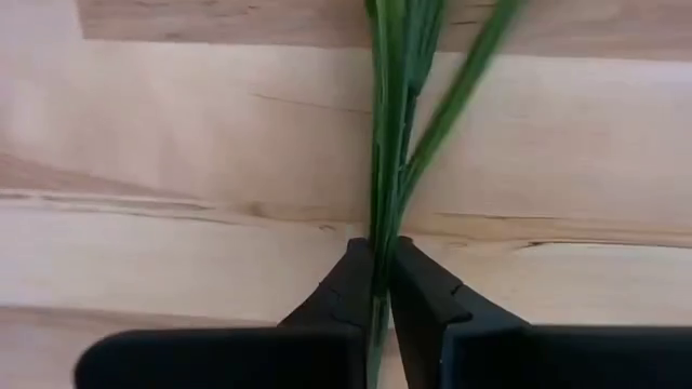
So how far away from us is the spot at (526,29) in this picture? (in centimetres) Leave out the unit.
8.2
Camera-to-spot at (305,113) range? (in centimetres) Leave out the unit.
9.0
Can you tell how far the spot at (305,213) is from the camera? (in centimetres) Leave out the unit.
10.0
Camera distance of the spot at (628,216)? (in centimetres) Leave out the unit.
10.0
